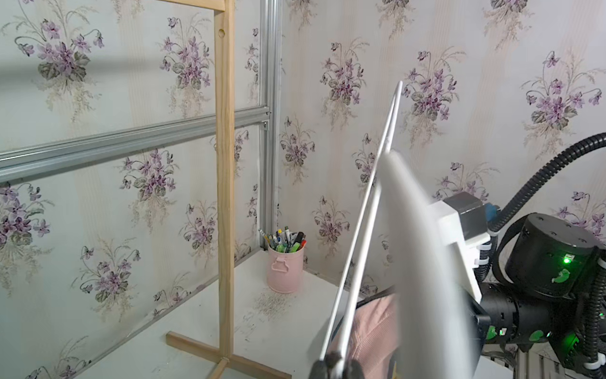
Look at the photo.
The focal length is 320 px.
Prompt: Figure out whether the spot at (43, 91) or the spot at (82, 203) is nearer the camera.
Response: It looks like the spot at (43, 91) is nearer.

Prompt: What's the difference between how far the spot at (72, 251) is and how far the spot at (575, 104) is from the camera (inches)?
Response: Roughly 3.4 inches.

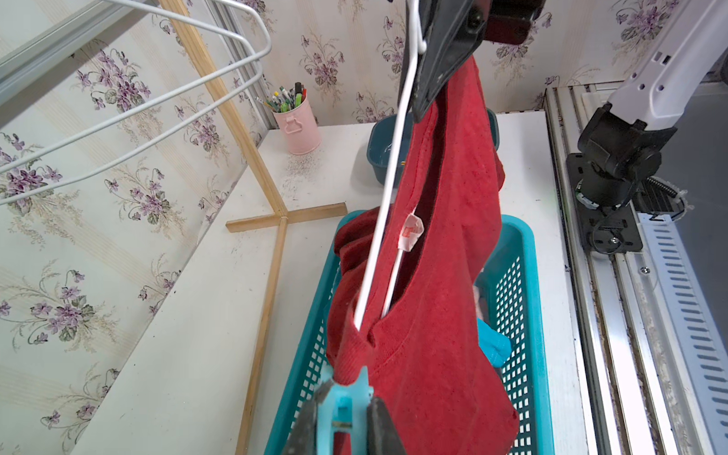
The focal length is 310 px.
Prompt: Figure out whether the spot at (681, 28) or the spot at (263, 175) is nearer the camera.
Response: It looks like the spot at (681, 28) is nearer.

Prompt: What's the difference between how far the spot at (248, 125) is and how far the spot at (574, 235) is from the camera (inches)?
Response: Roughly 14.5 inches.

